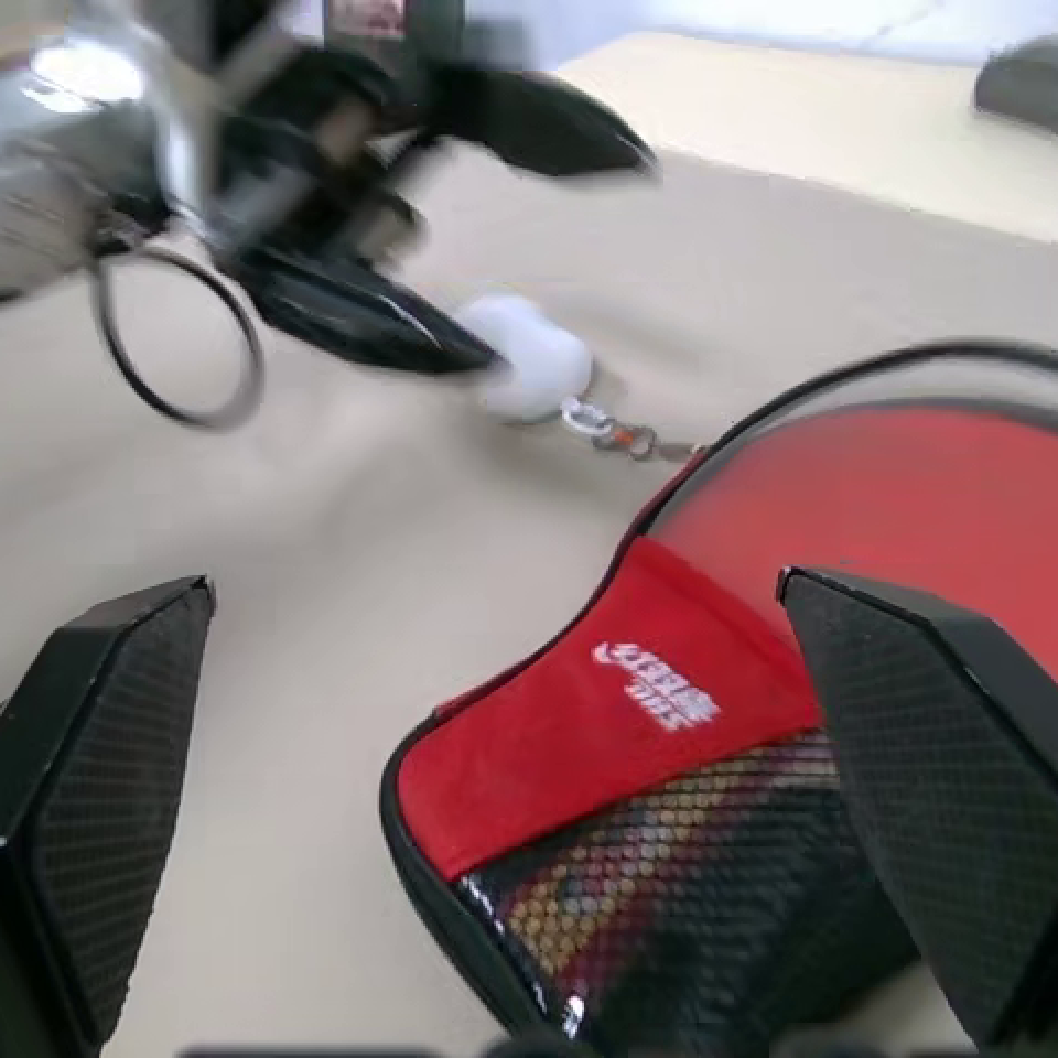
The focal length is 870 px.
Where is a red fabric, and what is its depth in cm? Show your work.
Pixel: (580, 732)
Opposite edges: (402, 769), (758, 619)
Apparent size = sqrt((758 - 402)^2 + (769 - 619)^2) = 386 px
True size: about 10.9 cm
Depth = focal length * true size / apparent size = 870 * 10.9 / 386 = 24.6 cm
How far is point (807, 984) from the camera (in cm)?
19.2
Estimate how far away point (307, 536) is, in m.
0.348
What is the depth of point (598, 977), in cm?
19.1
